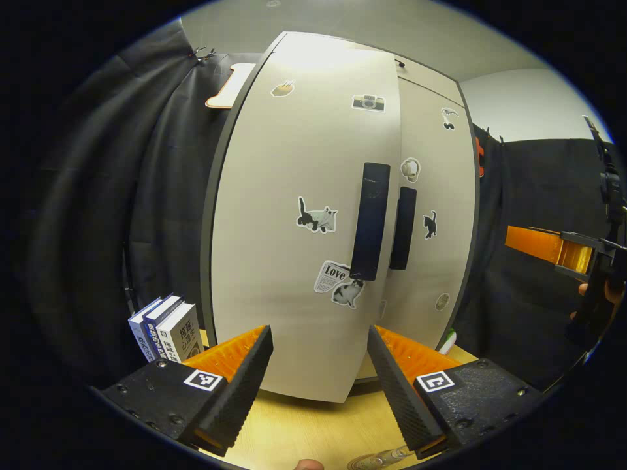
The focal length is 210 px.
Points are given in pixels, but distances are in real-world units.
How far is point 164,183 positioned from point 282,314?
24.77 inches

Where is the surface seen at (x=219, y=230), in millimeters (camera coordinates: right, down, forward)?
(-134, -7, 276)

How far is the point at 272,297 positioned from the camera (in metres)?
0.276

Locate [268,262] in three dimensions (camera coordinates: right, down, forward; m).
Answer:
(-0.060, 0.041, 0.273)

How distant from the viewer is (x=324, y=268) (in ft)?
0.874

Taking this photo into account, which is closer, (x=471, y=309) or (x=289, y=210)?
(x=289, y=210)

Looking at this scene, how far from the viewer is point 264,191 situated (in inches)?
10.54

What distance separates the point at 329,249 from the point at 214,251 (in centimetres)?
16.5

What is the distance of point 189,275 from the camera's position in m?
0.635

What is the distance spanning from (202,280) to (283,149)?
0.250 m

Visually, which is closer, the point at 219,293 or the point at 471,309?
the point at 219,293

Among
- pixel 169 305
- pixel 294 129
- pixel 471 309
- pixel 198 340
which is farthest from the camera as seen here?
pixel 471 309

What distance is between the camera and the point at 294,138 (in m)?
0.258

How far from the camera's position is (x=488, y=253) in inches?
25.90

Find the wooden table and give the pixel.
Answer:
[304,435]

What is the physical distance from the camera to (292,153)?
260mm

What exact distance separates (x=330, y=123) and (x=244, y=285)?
0.285 meters

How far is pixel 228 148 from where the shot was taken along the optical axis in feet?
0.877
